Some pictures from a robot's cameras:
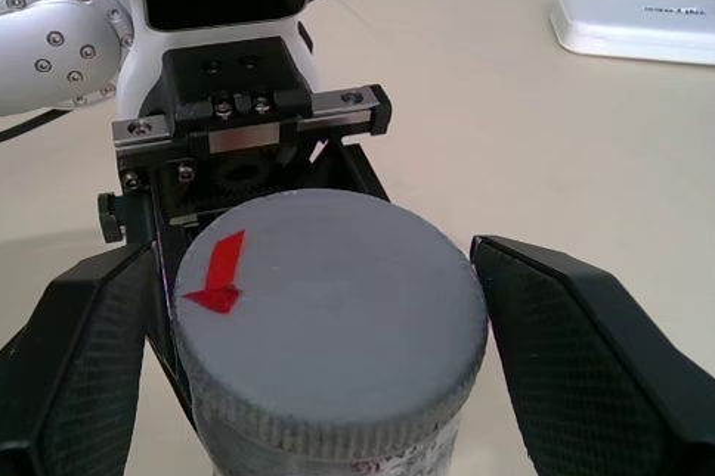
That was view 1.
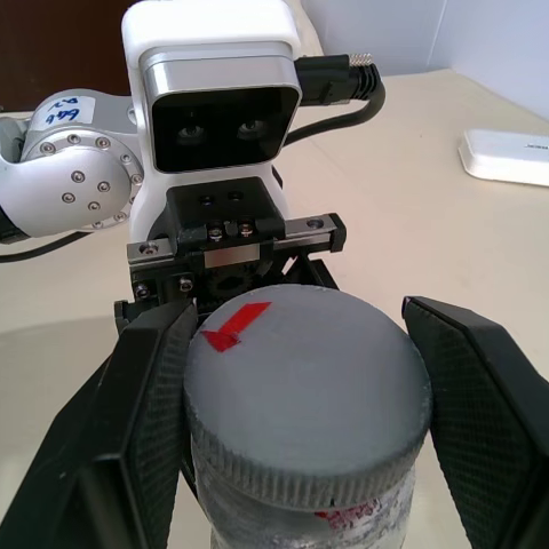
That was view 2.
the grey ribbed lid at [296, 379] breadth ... 4.4 centimeters
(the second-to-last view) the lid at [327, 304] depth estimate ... 8.9 centimeters
